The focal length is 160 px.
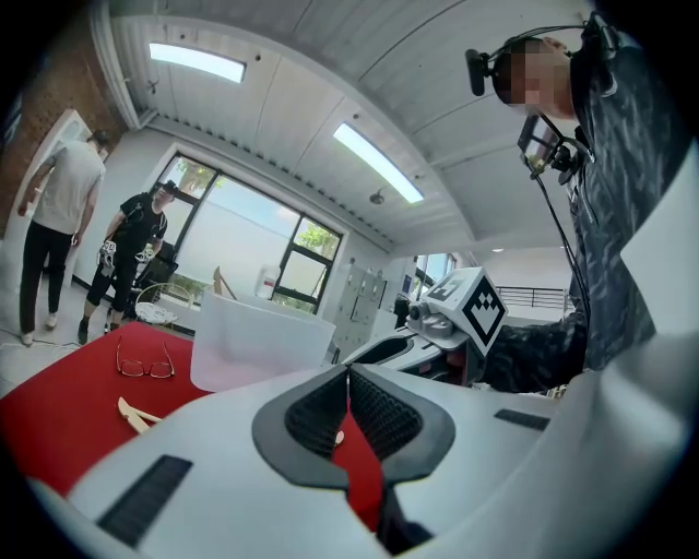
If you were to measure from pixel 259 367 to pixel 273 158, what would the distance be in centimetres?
296.3

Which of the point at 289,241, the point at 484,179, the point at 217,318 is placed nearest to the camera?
the point at 217,318

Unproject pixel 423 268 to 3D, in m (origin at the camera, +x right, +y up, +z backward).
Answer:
(2.349, 0.401, -5.039)

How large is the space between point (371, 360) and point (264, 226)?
316.1 centimetres

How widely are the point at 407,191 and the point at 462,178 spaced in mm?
740

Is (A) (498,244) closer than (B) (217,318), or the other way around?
(B) (217,318)

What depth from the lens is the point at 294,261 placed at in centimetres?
307.2

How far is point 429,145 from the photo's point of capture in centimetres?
137.3

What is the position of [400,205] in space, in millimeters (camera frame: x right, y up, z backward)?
(832, 1241, -2538)

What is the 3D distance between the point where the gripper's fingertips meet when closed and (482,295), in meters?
0.13

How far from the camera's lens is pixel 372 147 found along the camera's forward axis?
1305 mm

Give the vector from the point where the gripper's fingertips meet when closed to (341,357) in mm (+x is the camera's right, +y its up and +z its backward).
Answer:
(-165, -1336, -2697)

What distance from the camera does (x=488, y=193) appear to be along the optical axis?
1.60 meters

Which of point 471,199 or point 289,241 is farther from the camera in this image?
point 289,241

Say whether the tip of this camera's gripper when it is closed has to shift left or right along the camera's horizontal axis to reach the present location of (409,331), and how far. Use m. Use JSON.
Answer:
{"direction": "right", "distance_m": 0.067}

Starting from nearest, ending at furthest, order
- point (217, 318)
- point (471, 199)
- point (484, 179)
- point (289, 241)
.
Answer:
point (217, 318)
point (484, 179)
point (471, 199)
point (289, 241)

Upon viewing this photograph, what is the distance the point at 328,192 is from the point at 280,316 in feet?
9.47

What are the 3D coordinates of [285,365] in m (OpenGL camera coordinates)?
(-0.165, -0.218, -0.381)

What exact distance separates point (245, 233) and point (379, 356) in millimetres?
3137

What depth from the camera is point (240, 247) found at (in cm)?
251.8

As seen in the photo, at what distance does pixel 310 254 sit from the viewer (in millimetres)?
3206

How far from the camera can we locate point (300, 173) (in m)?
2.36

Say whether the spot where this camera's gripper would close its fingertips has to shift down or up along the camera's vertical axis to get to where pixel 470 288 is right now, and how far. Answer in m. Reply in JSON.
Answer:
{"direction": "up", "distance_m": 0.045}

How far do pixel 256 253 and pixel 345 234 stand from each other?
5.934 feet

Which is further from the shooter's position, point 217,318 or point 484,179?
point 484,179

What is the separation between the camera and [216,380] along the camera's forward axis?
0.29 metres

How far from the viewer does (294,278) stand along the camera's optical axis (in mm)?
3108
